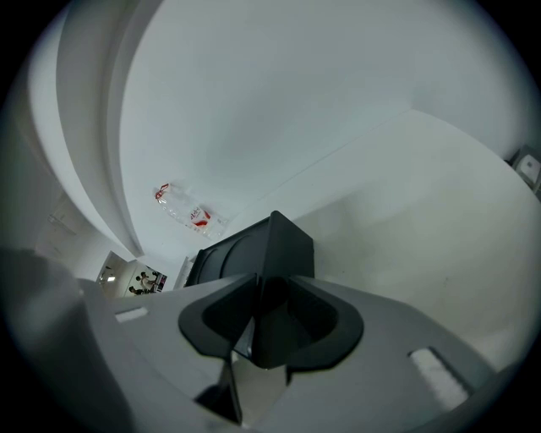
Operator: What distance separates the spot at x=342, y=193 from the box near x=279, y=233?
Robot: 128 mm
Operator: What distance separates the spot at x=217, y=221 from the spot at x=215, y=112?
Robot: 370 mm
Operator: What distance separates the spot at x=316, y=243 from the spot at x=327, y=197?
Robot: 83 mm
